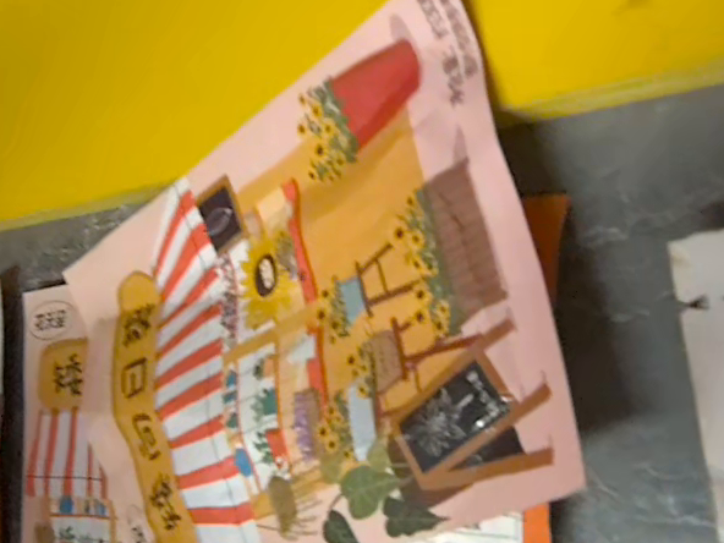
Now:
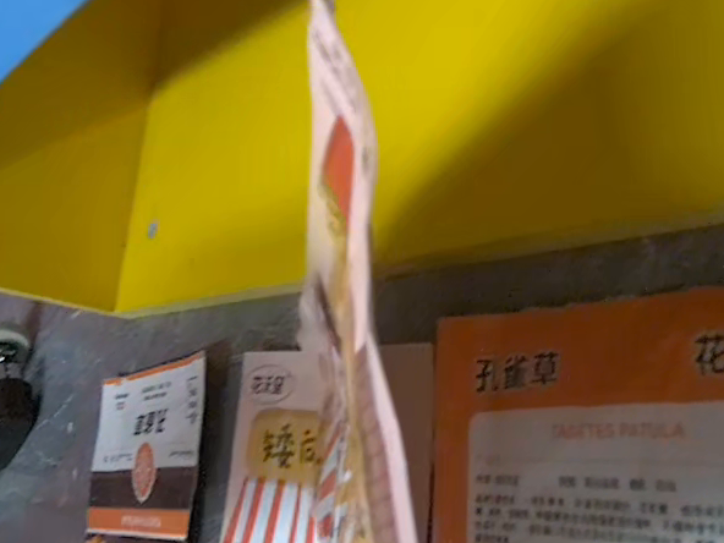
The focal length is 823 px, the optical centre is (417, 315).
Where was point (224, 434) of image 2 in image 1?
[20, 365]
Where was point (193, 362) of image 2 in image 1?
out of view
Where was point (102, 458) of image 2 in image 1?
out of view
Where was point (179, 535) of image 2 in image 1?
out of view
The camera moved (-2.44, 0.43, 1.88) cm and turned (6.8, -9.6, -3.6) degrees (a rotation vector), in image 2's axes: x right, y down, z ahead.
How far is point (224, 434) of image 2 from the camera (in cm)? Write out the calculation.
In image 1: (20, 365)
Lens distortion: small, but non-square pixels can throw off triangulation
Estimated depth ≈ 32.8 cm
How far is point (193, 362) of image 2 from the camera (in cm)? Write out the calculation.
In image 1: out of view, so can't triangulate
Estimated depth ≈ 34.6 cm
